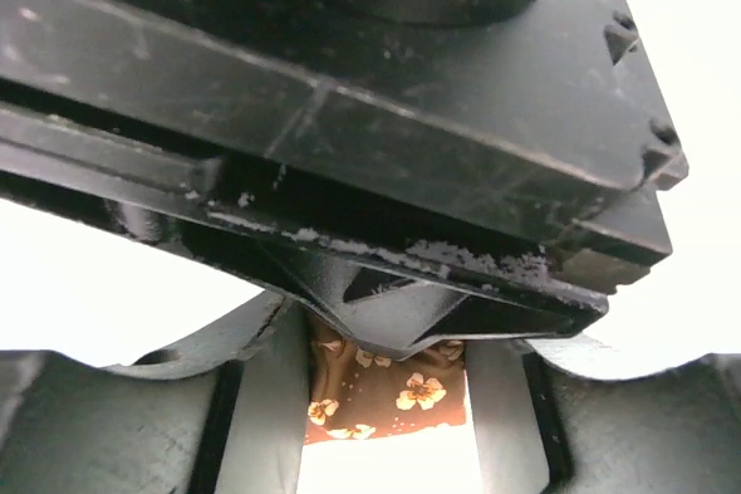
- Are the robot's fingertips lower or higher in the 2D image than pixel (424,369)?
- Higher
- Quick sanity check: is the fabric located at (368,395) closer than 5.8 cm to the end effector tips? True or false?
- True
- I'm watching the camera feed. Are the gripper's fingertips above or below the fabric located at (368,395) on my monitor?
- Above
